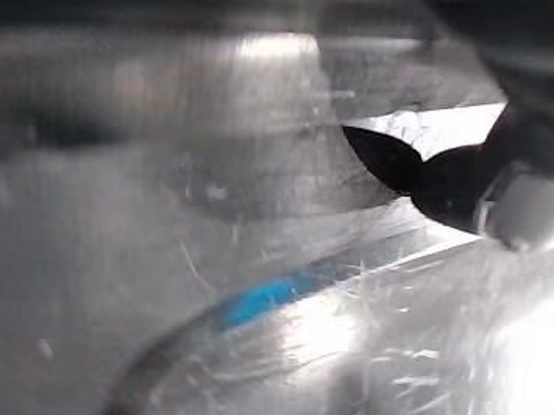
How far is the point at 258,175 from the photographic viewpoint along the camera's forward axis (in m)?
0.09

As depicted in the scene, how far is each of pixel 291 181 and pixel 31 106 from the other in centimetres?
4.5

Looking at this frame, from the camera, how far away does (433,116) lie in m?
0.10

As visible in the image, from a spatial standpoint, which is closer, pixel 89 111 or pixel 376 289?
pixel 89 111

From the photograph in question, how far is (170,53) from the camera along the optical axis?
0.226ft

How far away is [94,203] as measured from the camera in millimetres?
74

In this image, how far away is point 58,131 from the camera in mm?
67

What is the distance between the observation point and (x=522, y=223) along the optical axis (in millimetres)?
74

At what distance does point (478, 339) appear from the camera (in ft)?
0.43

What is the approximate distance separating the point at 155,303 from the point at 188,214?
0.02m

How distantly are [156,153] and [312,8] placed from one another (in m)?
0.03

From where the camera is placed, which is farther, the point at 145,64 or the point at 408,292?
the point at 408,292

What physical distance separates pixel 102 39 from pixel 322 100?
4.0cm

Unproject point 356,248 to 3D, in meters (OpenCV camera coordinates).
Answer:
(0.017, 0.009, 0.101)

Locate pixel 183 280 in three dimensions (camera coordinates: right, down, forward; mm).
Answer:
(-17, 13, 85)

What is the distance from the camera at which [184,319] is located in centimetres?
8.6

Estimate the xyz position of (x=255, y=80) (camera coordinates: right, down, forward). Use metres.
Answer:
(-0.004, -0.021, 0.078)

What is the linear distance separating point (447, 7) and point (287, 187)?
4.7 centimetres

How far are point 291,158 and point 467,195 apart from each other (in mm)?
31

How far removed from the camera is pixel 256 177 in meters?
0.09
